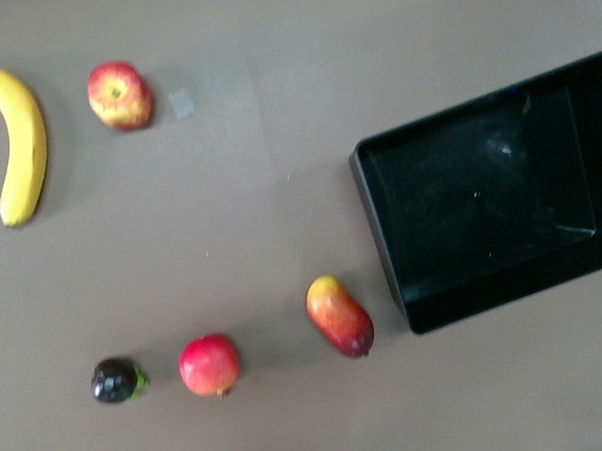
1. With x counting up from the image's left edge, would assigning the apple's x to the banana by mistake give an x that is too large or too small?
too large
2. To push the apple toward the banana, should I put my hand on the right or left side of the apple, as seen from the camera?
right
